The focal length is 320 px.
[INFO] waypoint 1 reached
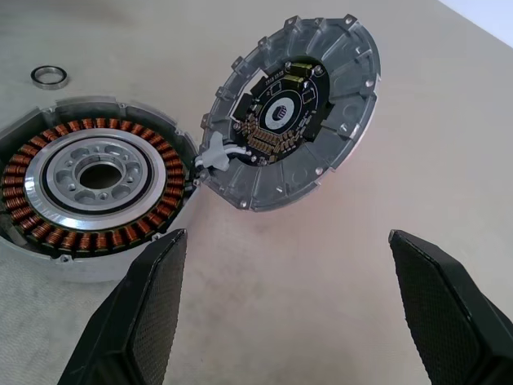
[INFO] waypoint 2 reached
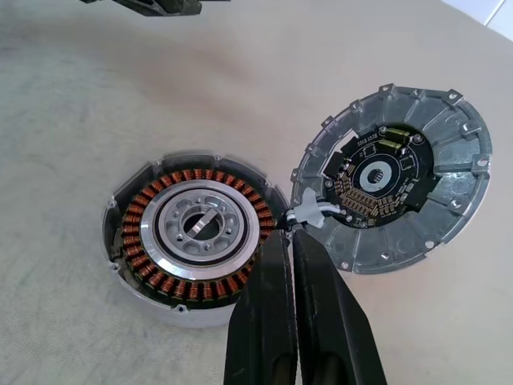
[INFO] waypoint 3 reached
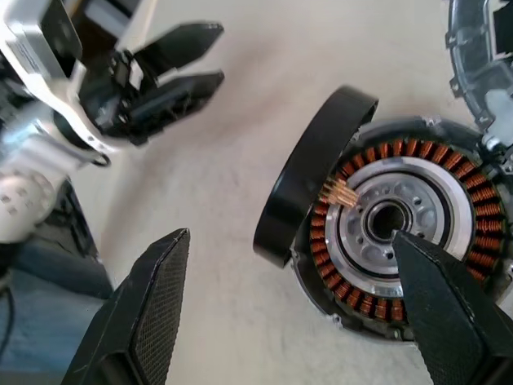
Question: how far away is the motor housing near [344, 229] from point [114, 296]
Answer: about 0.102 m

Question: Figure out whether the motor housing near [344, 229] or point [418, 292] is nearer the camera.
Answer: point [418, 292]

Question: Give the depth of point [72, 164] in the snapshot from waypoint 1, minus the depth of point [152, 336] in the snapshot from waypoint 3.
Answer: 0.077 m

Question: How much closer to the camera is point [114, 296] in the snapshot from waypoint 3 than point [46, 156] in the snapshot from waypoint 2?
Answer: 0.134 m

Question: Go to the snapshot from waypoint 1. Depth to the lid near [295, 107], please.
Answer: about 0.136 m

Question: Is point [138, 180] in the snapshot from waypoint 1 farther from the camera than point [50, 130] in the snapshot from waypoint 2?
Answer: no

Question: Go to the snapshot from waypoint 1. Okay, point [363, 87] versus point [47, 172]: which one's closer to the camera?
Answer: point [363, 87]

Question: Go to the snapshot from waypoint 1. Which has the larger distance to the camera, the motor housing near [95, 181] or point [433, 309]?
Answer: the motor housing near [95, 181]

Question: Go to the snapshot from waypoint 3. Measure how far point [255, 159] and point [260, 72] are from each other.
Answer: about 0.076 m

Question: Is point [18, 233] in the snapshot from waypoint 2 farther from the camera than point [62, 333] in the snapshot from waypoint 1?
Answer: yes

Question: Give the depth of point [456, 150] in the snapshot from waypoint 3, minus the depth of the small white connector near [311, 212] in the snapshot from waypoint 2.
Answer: -0.030 m

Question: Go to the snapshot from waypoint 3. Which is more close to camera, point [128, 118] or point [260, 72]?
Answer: point [128, 118]

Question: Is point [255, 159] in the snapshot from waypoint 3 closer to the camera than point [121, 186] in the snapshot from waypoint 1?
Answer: no

